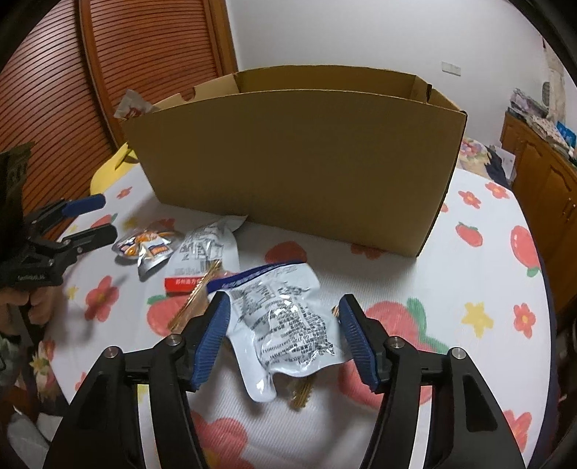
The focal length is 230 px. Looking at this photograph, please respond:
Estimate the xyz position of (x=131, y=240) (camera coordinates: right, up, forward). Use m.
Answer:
(-0.169, -0.006, 0.202)

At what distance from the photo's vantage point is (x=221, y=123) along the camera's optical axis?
5.51 inches

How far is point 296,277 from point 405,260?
101mm

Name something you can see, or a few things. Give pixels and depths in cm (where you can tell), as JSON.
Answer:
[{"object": "brown cardboard box", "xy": [298, 160], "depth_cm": 14.3}, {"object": "silver-orange pouch", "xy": [147, 248], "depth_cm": 18.6}, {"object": "red strip", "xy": [182, 284], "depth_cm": 16.4}, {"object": "blue-topped clear pouch", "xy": [283, 314]}]

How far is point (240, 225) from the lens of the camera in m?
0.200

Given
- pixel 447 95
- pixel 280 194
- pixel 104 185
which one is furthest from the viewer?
pixel 447 95

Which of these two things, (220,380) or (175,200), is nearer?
(220,380)

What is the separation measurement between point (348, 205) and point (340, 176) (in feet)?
0.078

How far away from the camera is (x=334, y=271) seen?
169mm

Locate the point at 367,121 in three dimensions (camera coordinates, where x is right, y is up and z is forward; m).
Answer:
(0.043, 0.061, 0.106)

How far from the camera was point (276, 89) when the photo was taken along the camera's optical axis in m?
0.315

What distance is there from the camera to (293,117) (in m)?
0.120

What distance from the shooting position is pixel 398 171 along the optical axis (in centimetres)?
12.0

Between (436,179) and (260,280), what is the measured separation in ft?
0.393

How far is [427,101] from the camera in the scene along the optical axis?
0.527 feet

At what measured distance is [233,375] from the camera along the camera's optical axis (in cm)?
11.9

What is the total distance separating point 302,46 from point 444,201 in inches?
78.86

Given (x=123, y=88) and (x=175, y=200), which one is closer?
(x=175, y=200)
